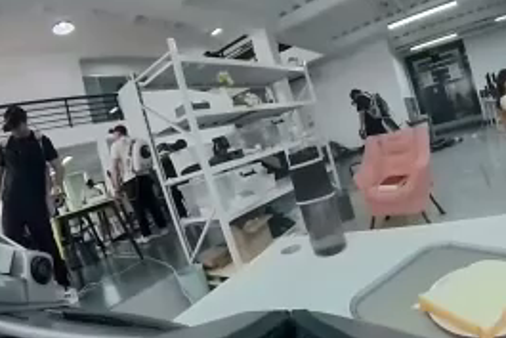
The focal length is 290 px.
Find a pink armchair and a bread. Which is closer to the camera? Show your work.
Pink armchair: at (392, 155), depth ~ 270.9 cm
Bread: at (480, 296), depth ~ 31.1 cm
Comparison: 31.1 < 270.9
Answer: bread
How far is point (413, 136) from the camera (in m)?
2.597
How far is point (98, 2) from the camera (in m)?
2.197
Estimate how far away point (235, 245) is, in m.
2.096
